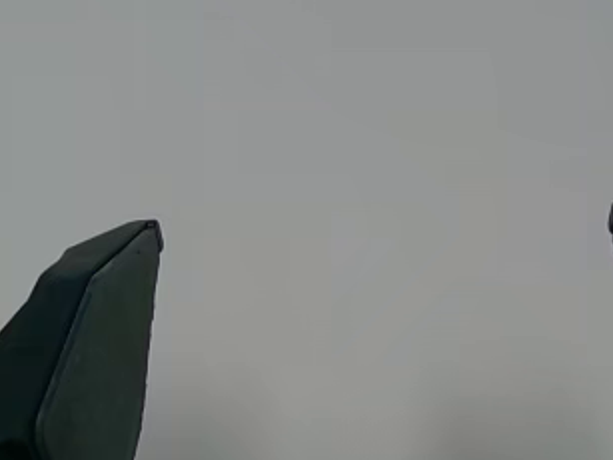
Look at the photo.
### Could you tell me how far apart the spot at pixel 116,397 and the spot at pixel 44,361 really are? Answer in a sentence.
The distance separating the spot at pixel 116,397 and the spot at pixel 44,361 is roughly 1.8 centimeters.

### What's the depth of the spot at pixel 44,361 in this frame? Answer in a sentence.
The z-distance from the camera to the spot at pixel 44,361 is 8.5 centimeters.

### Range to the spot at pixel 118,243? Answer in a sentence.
The spot at pixel 118,243 has a depth from the camera of 11.1 centimeters.

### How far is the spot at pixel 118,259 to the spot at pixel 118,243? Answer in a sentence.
The segment joining the spot at pixel 118,259 and the spot at pixel 118,243 has a length of 0.5 centimeters.

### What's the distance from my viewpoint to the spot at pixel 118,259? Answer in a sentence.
The spot at pixel 118,259 appears at a camera distance of 10.6 centimeters.

